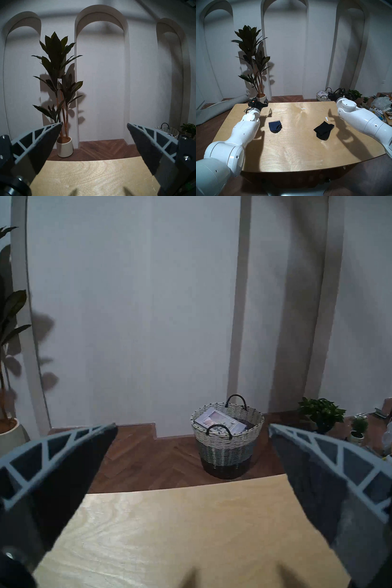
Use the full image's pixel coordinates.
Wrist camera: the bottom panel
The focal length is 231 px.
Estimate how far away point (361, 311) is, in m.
1.637
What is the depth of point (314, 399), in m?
1.834
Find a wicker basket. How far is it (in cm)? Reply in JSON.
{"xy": [227, 439], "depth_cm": 112.5}
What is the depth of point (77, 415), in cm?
166.3
